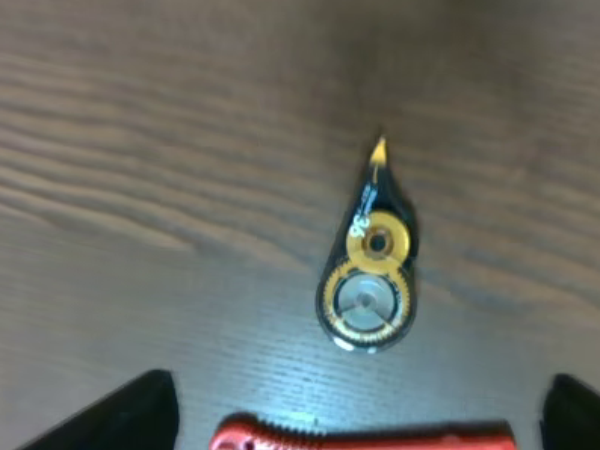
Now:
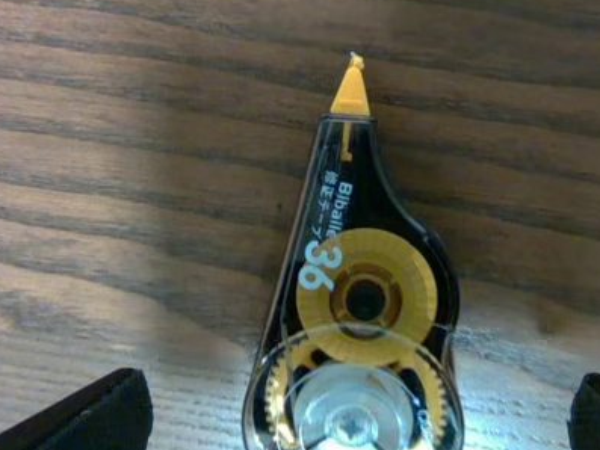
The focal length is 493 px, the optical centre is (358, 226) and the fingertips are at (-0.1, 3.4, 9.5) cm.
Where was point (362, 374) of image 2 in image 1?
[373, 278]
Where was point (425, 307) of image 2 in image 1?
[403, 248]
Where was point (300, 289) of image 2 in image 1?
[348, 236]
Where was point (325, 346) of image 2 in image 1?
[357, 264]
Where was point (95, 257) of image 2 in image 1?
[246, 220]
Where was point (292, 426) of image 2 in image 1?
[339, 300]
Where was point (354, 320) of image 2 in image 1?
[372, 251]
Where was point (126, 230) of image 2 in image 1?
[262, 207]
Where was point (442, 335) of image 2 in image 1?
[410, 261]
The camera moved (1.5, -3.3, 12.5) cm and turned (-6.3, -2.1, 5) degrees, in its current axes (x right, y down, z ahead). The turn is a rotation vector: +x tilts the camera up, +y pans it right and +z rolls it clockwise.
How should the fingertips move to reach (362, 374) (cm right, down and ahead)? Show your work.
In image 1: (373, 278)
Lens distortion: small
With the camera's turn undone = (373, 278) rotated by (6.3, 2.1, -5) degrees = (393, 221)
Parallax in y = 221 - 374 = -153 px
Pixels from centre = 221 - 226 = -5 px
Depth = (focal length * move down - pixels from centre * move ahead) / parallax = (493 * (-3.3) - (-5) * 12.5) / (-153) = (-1626.9 - (-62.5)) / (-153) = -1564.4 / (-153) = 10.2 cm
Right of the camera = (x - centre x) * depth / focal length = (362 - 358) * 10.2 / 493 = 0.1 cm
Down from the camera = (y - centre y) * depth / focal length = (374 - 226) * 10.2 / 493 = 3.1 cm
From the fingertips = (right, down, depth) - fingertips = (0.1, 3.1, 10.2) - (-0.1, 3.4, 9.5) = (0.2, -0.3, 0.7) cm
Between the fingers? maybe
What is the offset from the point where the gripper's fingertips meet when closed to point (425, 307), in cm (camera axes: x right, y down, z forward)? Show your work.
In image 1: (403, 248)
Lens distortion: small
With the camera's turn undone = (403, 248) rotated by (6.3, 2.1, -5) degrees = (421, 189)
Parallax in y = 189 - 307 = -118 px
Pixels from centre = 189 - 226 = -37 px
Depth = (focal length * move down - pixels from centre * move ahead) / parallax = (493 * (-3.3) - (-37) * 12.5) / (-118) = (-1626.9 - (-462.5)) / (-118) = -1164.4 / (-118) = 9.9 cm
Right of the camera = (x - centre x) * depth / focal length = (425 - 358) * 9.9 / 493 = 1.3 cm
Down from the camera = (y - centre y) * depth / focal length = (307 - 226) * 9.9 / 493 = 1.6 cm
From the fingertips = (right, down, depth) - fingertips = (1.3, 1.6, 9.9) - (-0.1, 3.4, 9.5) = (1.4, -1.8, 0.4) cm
Between the fingers? maybe
